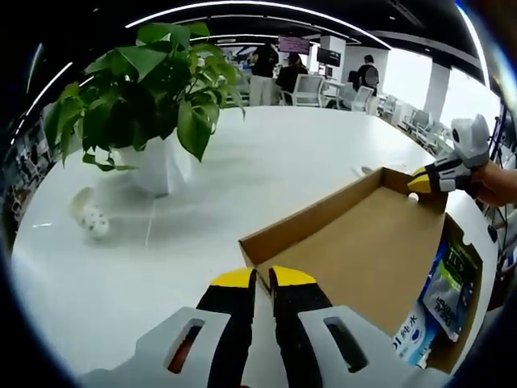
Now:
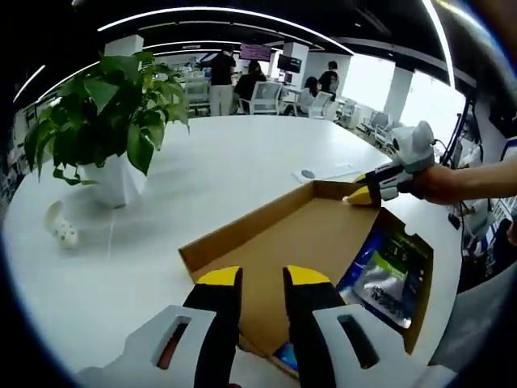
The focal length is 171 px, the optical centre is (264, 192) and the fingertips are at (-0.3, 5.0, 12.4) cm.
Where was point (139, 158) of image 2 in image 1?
[192, 140]
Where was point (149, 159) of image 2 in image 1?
[205, 141]
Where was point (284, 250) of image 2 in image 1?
[351, 245]
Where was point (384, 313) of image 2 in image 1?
[441, 325]
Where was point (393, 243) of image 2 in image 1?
[452, 252]
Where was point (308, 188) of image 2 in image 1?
[375, 177]
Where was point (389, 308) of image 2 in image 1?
[445, 321]
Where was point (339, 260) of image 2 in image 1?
[413, 265]
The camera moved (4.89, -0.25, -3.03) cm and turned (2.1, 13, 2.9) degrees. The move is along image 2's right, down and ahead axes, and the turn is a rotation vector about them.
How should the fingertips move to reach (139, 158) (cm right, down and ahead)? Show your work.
Same point in image 1: (192, 140)
Lens distortion: too large to triangulate
Depth ≈ 18.1 cm
Right of the camera ≈ -16.8 cm
Down from the camera ≈ -4.5 cm
Offset = (right, down, depth) - fingertips = (-16.8, -4.5, 18.1) - (-0.3, 5.0, 12.4) = (-16.5, -9.5, 5.7) cm
Between the fingers? no
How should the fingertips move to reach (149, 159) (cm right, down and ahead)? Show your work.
Same point in image 1: (205, 141)
Lens distortion: too large to triangulate
Depth ≈ 19.6 cm
Right of the camera ≈ -16.0 cm
Down from the camera ≈ -4.6 cm
Offset = (right, down, depth) - fingertips = (-16.0, -4.6, 19.6) - (-0.3, 5.0, 12.4) = (-15.7, -9.6, 7.2) cm
Between the fingers? no
